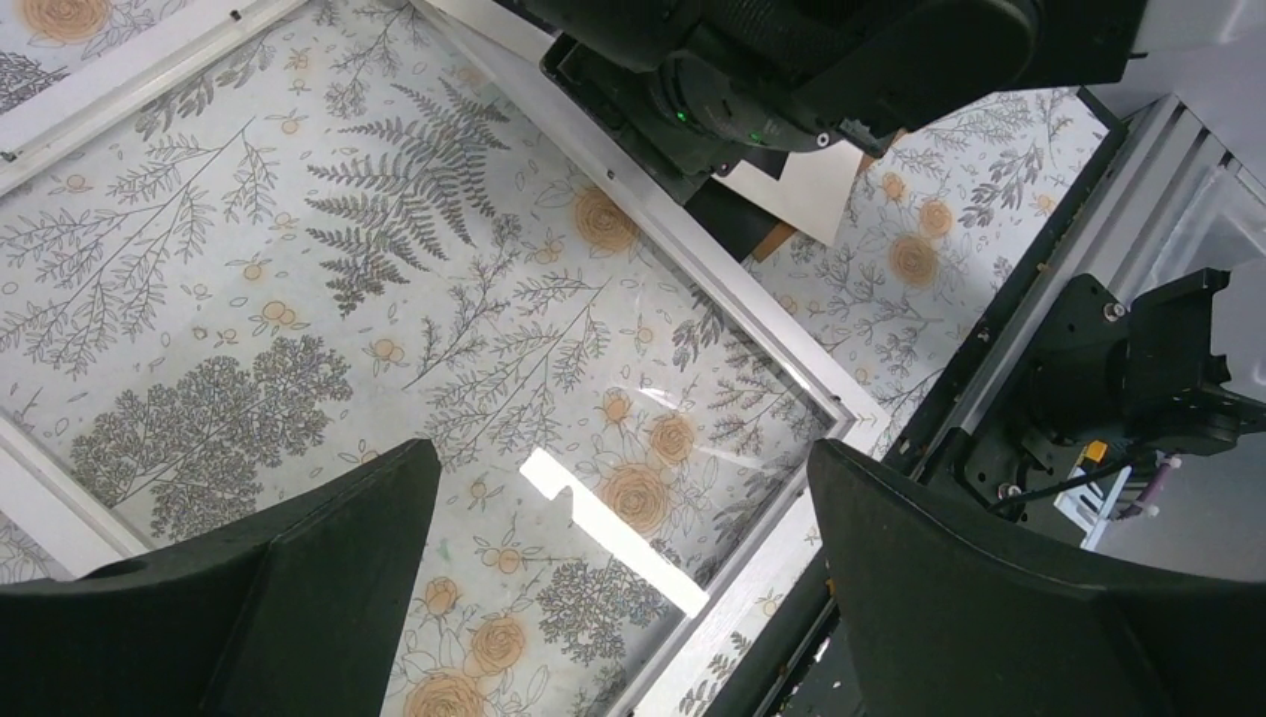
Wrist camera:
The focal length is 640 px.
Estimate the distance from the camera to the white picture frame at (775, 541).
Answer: Around 36.0 cm.
